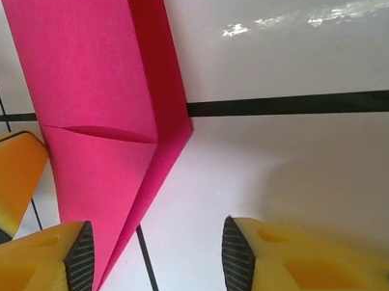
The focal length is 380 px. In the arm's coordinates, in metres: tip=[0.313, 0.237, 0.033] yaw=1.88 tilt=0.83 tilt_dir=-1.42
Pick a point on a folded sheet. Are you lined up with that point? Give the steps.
Folded sheet: pixel (73, 17)
Where the gripper would land, going straight down: (216, 201)
Error right in the image: about -0.048 m
Error up in the image: about 0.048 m
Image right, in the arm's axes = (cos(yaw), sin(yaw)) = (cos(1.88), sin(1.88)) = (-0.304, 0.953)
Image up, in the arm's axes = (-sin(yaw), cos(yaw)) = (-0.953, -0.304)
Move = error right * image right + error up * image up = -0.048 * (-0.304, 0.953) + 0.048 * (-0.953, -0.304) = (-0.031, -0.060) m
New position = tip + move = (0.313, 0.237) + (-0.031, -0.060) = (0.282, 0.177) m
Length of the move = sqrt((-0.031)^2 + (-0.060)^2) = 0.068 m
Lined up (within 0.02 m)? 0.068 >= 0.02, so no
